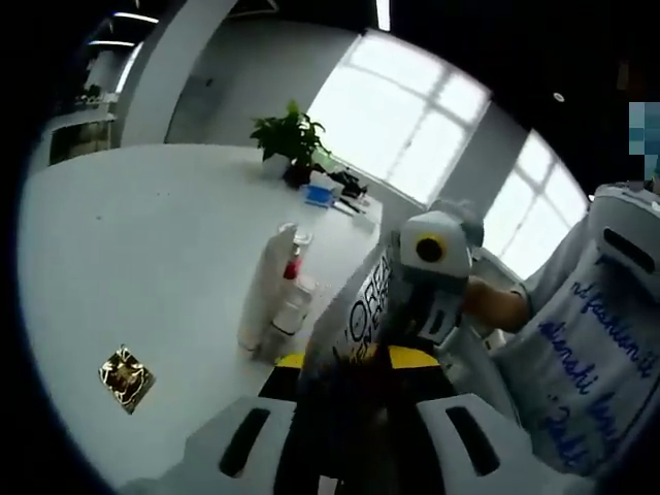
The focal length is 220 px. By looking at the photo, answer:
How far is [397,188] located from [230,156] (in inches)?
71.25

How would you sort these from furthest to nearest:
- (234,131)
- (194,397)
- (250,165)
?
(234,131) > (250,165) > (194,397)

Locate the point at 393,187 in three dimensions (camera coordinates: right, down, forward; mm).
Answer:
(465, -745, 2327)

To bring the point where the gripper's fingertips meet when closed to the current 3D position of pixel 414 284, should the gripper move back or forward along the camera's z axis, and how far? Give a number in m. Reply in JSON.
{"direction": "forward", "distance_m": 0.085}

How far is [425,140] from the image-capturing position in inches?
82.16

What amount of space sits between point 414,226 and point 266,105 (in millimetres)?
2715

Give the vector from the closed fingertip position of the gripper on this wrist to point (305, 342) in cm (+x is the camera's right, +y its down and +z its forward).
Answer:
(-6.7, 8.5, 18.6)

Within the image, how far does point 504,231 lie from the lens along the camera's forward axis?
224.2cm

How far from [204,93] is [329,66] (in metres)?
1.727

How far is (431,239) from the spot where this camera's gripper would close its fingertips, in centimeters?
10.8

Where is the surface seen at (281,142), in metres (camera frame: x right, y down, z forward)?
(-0.319, -0.503, 0.860)

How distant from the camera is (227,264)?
358 millimetres

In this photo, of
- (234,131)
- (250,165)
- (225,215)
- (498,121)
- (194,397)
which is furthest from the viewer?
(234,131)

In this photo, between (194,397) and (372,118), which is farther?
(372,118)

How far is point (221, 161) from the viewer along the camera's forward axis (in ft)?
2.727

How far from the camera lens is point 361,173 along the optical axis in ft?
7.426

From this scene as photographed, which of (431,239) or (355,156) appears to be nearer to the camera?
(431,239)

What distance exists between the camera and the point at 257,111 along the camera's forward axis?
202.6 centimetres

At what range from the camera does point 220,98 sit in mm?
1898

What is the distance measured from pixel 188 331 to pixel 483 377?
0.374 m

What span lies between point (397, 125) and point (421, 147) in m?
0.363

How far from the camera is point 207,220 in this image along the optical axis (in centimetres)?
42.9

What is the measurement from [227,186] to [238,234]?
12.55 inches

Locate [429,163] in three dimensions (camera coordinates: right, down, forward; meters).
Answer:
(0.864, -1.007, 2.176)

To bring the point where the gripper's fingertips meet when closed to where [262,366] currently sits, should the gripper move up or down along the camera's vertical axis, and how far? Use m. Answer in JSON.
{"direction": "down", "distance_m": 0.093}

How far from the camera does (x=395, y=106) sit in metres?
1.981

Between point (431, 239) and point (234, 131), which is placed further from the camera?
point (234, 131)
